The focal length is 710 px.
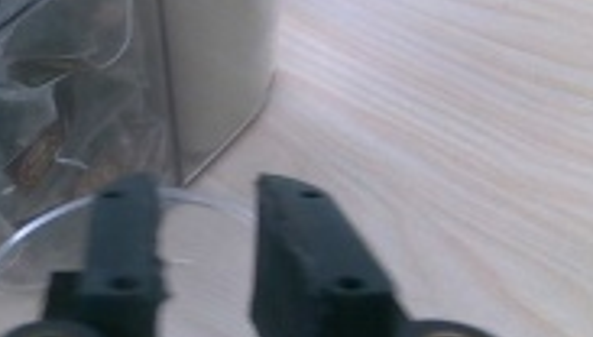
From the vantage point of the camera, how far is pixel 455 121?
28.4 cm

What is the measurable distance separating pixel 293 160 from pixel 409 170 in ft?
0.136

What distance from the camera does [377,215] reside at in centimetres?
25.6

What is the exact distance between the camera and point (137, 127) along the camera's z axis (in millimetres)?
212

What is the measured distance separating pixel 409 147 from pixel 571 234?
60 mm

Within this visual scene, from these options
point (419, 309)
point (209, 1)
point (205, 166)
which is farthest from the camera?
point (205, 166)

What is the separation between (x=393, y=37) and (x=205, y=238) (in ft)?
0.412

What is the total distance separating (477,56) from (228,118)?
110mm

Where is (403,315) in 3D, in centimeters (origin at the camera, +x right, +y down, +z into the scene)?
(1.1, 1.6, 8.0)

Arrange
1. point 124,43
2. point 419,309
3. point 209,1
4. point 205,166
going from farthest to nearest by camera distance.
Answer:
point 205,166
point 419,309
point 209,1
point 124,43

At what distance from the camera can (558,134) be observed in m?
0.281

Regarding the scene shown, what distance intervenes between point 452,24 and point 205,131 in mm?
126

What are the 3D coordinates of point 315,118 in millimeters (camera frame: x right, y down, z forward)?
(6, -19, 282)

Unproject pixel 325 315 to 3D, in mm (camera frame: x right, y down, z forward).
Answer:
(3, 16, 78)

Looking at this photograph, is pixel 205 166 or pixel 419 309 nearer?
pixel 419 309

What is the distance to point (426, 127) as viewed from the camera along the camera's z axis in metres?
0.281

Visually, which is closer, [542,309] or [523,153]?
[542,309]

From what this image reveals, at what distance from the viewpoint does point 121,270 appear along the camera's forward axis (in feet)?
0.265

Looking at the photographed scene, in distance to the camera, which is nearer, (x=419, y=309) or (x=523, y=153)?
(x=419, y=309)

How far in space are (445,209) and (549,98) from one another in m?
0.068

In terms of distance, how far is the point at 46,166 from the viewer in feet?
0.627

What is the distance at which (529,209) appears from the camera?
0.261 meters

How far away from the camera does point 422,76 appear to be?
0.298 meters
